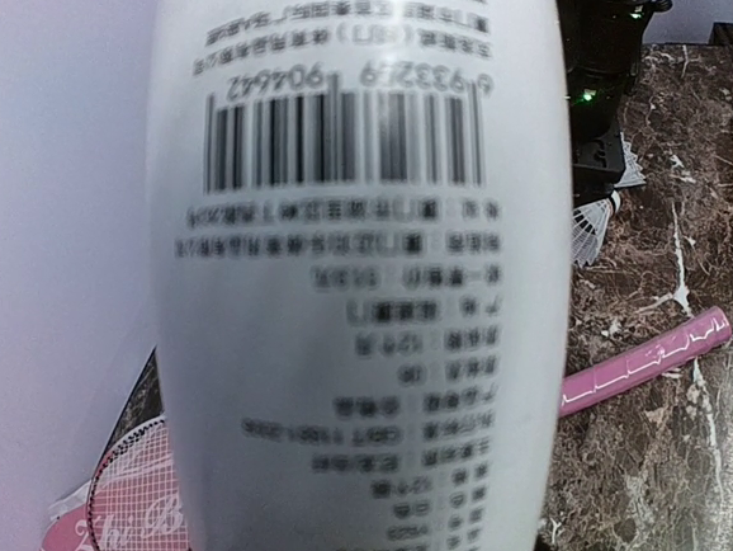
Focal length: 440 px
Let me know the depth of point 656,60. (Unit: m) 0.446
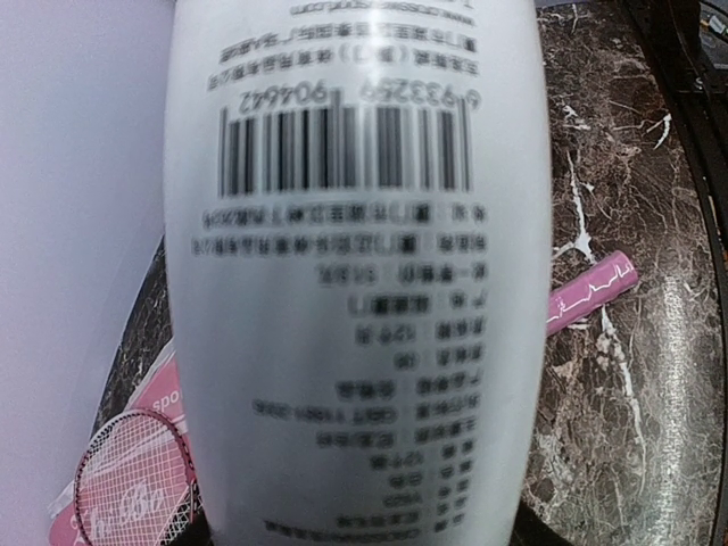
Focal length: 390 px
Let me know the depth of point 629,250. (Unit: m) 0.252
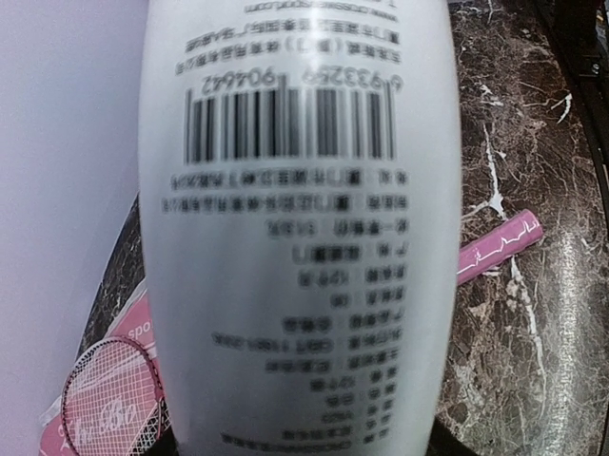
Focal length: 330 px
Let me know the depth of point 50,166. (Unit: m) 0.456
